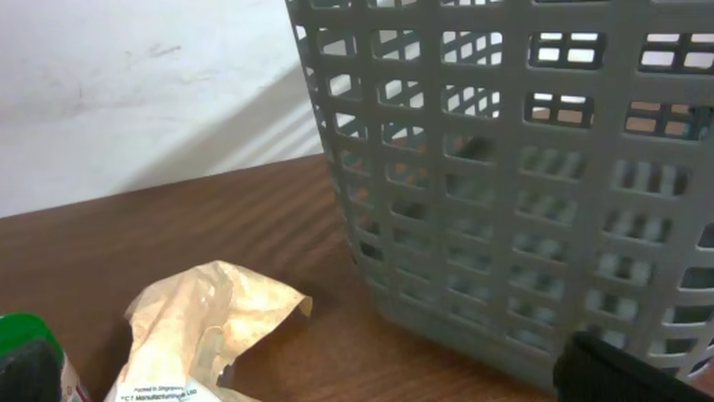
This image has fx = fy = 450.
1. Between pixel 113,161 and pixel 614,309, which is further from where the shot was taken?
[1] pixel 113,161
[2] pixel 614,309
1
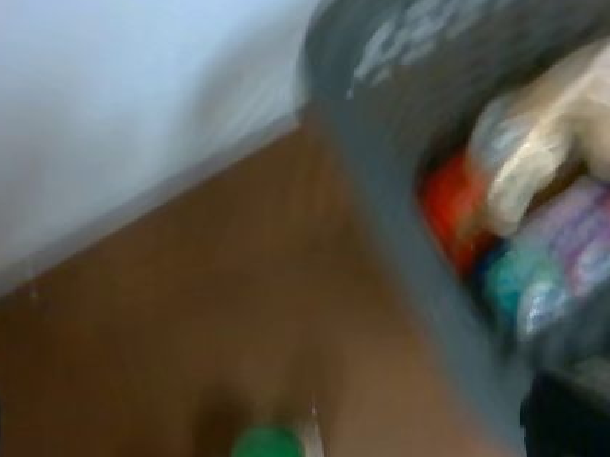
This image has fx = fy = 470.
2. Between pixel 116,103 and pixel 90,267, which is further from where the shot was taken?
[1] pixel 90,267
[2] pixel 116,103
1
